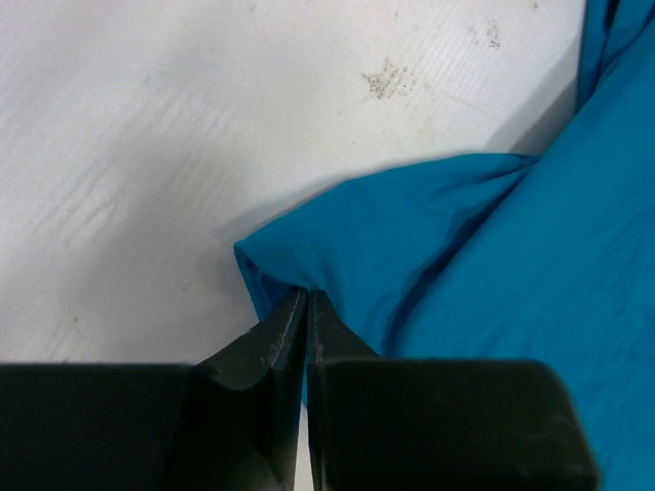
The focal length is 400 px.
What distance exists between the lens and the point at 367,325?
170 millimetres

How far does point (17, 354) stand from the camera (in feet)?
0.43

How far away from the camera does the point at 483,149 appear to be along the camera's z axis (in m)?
0.18

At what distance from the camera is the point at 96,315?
0.451 ft

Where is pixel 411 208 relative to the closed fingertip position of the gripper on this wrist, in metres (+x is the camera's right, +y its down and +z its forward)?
(0.042, -0.035, 0.018)

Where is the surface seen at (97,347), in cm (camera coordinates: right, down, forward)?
(-7.9, 3.3, 13.9)

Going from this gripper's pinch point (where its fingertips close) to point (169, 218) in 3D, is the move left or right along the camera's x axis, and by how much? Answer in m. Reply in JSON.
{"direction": "left", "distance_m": 0.049}

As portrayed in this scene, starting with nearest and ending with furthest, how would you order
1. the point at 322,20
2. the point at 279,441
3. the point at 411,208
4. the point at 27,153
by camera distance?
the point at 279,441 → the point at 27,153 → the point at 322,20 → the point at 411,208

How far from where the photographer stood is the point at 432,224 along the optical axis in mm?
171

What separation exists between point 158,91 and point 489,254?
0.15 meters

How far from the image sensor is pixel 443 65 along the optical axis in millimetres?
167

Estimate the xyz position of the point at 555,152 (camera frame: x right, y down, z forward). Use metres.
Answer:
(0.101, -0.043, 0.173)

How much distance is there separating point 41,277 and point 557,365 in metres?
0.24

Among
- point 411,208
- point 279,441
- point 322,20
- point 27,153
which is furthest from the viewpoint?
point 411,208

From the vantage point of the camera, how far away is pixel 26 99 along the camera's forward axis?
4.75 inches

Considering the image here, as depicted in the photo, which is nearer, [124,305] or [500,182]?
[124,305]

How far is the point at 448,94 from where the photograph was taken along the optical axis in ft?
0.56

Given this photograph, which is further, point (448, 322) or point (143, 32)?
point (448, 322)

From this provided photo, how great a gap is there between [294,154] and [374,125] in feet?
0.12

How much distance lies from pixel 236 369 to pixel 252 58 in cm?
11.2

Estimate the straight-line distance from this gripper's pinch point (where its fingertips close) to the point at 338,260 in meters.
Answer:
0.02

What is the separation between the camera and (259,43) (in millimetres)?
141

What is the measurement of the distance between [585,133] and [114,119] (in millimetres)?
188

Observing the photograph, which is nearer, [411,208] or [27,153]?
[27,153]

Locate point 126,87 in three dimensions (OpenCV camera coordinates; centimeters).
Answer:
(-6.4, -5.4, 12.9)

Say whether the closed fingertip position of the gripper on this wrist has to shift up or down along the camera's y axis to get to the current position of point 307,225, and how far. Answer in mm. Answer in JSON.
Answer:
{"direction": "up", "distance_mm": 27}

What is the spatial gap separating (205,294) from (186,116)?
6.4 cm
